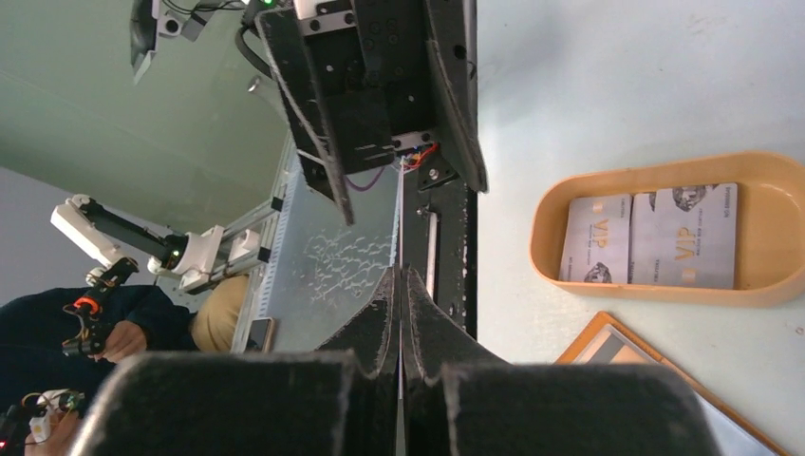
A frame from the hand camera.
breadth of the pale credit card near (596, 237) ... 0.053 metres
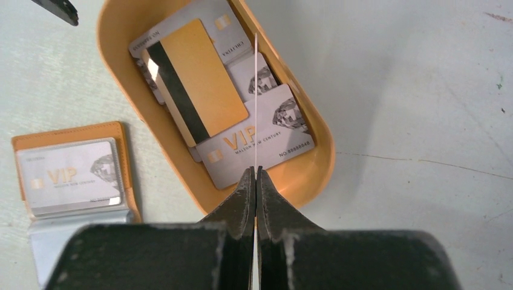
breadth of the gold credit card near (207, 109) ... 0.053 metres
